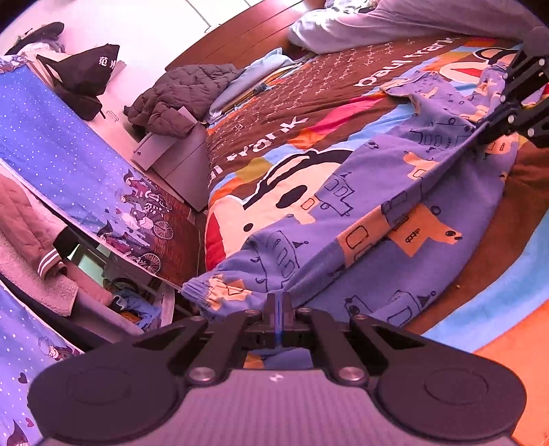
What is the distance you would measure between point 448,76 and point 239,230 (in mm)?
488

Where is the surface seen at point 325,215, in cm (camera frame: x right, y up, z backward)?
(4.6, 2.2, -24.1)

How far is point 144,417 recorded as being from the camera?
41 mm

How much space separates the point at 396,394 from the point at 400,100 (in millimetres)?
465

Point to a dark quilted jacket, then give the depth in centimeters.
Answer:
[178, 96], 115.3 centimeters

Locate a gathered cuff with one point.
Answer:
(205, 292)

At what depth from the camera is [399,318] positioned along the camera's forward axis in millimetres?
141

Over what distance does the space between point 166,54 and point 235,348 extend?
6.732 feet

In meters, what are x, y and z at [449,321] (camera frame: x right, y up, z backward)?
(0.104, -0.051, -0.123)

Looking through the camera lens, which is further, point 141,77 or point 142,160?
point 141,77

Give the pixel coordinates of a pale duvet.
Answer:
(394,20)

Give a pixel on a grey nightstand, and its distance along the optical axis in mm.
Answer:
(171, 154), 1321 mm

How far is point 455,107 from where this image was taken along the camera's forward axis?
0.25 m

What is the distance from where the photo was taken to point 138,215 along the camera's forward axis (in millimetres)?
866

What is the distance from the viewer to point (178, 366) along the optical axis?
6.6cm

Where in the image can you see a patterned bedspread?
(308, 113)

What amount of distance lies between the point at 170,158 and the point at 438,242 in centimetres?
146.5

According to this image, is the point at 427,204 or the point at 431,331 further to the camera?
the point at 427,204

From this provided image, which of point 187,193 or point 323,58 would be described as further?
point 187,193

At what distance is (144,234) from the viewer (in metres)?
0.84

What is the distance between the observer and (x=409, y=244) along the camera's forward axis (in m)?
0.17

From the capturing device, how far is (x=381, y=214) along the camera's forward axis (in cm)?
17.3
